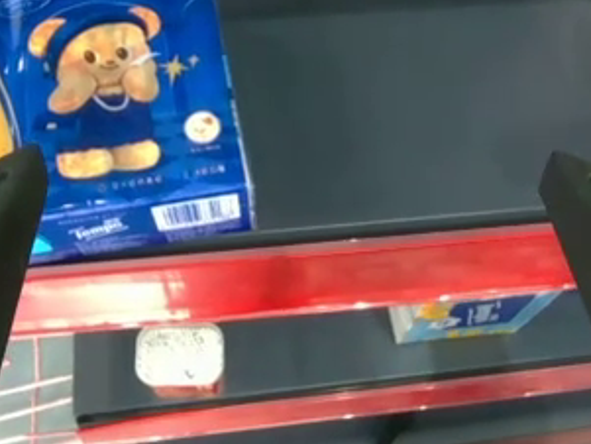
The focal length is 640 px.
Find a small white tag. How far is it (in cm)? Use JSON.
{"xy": [177, 356], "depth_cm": 60.4}
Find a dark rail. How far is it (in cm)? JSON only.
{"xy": [291, 388], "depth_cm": 68.3}
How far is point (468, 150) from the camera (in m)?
0.327
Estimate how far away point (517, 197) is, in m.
0.315
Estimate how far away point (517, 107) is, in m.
0.338
